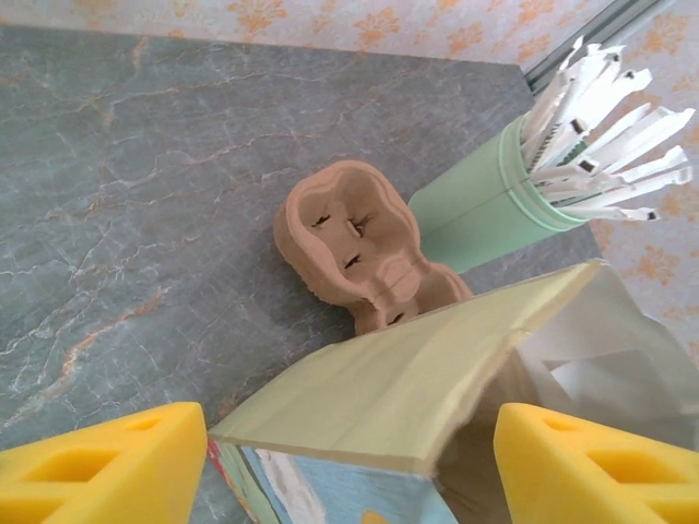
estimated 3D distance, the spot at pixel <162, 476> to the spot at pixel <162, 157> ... 34.1 centimeters.
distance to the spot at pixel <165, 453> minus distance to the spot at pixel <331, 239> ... -29.8 centimeters.
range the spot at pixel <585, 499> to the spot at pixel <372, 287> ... 27.4 centimeters.
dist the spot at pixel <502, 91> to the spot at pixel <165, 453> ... 67.6 centimeters.
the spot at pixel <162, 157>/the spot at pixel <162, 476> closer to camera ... The spot at pixel <162, 476>.
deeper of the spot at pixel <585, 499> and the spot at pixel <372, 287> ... The spot at pixel <372, 287>.
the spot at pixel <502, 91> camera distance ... 62.8 centimeters.
